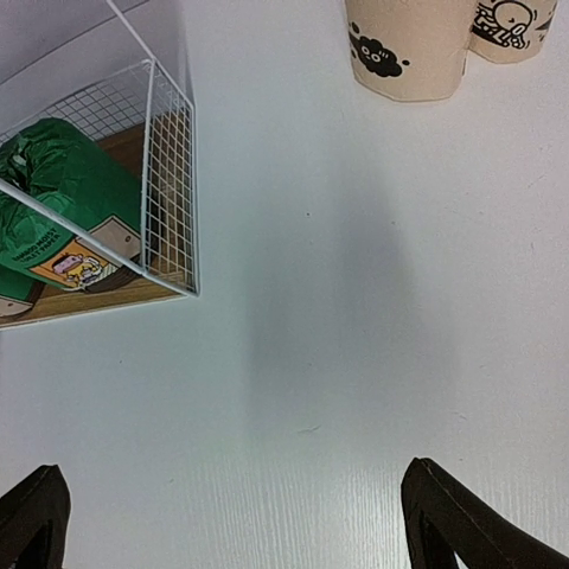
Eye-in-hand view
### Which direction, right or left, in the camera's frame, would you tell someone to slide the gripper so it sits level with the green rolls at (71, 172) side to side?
left

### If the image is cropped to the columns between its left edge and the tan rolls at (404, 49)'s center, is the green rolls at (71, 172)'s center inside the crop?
yes

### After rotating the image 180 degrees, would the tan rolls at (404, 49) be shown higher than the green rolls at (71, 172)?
no

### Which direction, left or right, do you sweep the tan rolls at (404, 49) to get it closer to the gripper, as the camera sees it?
left

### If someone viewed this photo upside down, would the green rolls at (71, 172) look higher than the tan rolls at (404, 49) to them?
yes

